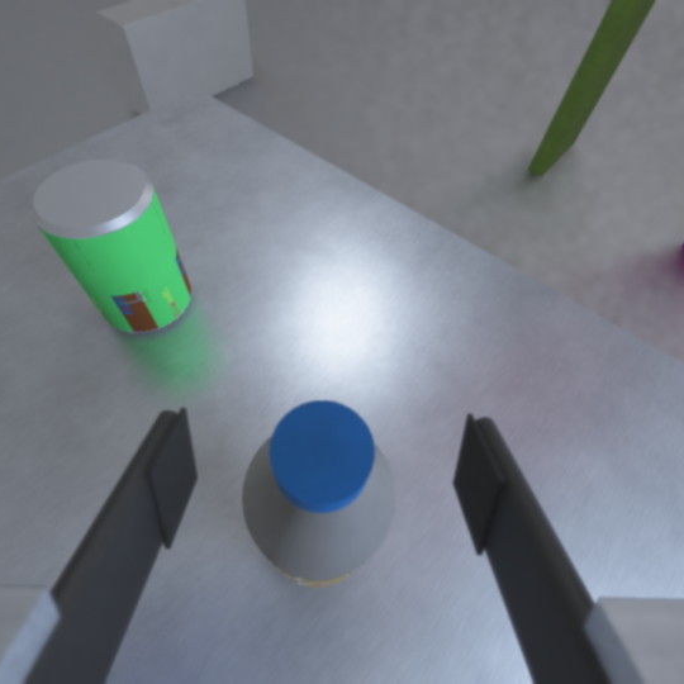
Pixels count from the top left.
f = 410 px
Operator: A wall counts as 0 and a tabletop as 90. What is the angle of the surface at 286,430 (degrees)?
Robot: around 90°
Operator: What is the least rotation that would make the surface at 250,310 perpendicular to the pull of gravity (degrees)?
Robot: around 0°
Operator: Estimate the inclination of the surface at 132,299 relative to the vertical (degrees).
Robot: around 0°
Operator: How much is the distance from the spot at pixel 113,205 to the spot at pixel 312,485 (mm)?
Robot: around 228 mm
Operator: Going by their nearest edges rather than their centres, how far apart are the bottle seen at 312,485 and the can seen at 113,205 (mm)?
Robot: around 168 mm
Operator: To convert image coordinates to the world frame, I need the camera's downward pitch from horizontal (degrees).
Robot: around 57°
